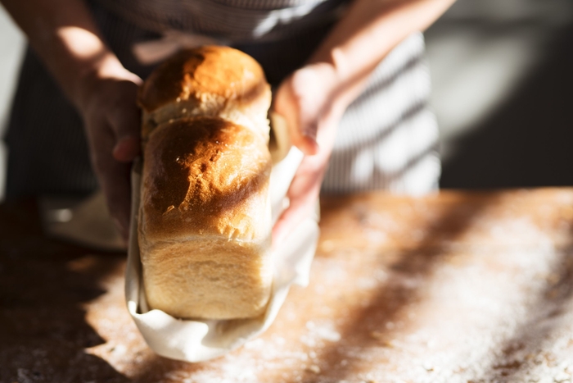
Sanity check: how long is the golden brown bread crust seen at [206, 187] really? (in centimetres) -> ~22 centimetres
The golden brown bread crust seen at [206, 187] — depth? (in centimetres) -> ~60 centimetres
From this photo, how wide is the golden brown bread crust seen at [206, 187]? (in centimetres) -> ~10 centimetres
